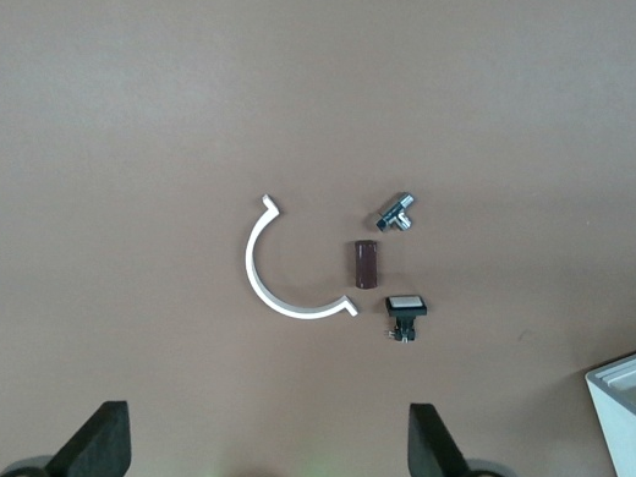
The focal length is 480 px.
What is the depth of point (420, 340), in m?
0.675
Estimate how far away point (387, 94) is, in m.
0.595
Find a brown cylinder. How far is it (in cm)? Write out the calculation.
Pixel: (363, 246)
Edge pixels: (366, 240), (366, 288)
Apparent span = 288 - 240 = 48 px
True span ≈ 6.4 cm
Distance = focal length · true span / apparent span = 480 · 6.4 / 48 = 64.0 cm
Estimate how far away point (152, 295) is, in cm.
65.9
